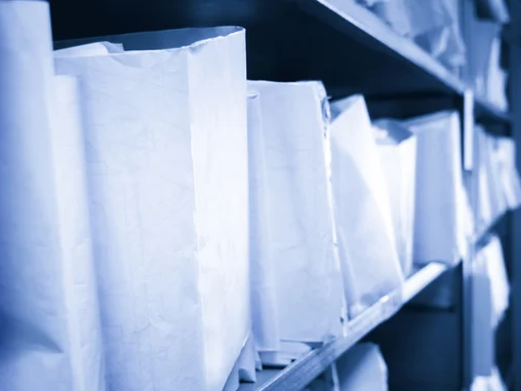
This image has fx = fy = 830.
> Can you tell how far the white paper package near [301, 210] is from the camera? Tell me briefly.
99.4 centimeters, roughly.
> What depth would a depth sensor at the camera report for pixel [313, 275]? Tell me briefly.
Around 99.5 centimeters.
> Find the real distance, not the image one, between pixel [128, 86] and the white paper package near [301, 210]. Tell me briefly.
They're about 28.0 centimeters apart.
